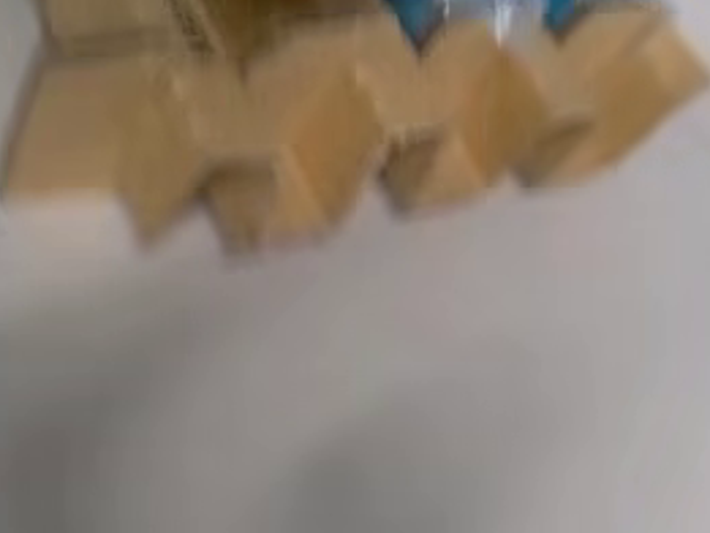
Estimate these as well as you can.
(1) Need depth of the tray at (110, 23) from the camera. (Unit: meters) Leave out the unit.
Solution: 0.217
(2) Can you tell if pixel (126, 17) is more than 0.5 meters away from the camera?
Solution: No
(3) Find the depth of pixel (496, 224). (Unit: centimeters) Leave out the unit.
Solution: 27.9
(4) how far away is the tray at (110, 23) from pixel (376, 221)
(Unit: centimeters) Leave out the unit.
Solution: 8.1
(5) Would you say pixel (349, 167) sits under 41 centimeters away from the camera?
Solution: Yes
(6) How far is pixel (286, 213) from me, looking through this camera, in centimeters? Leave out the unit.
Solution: 22.8
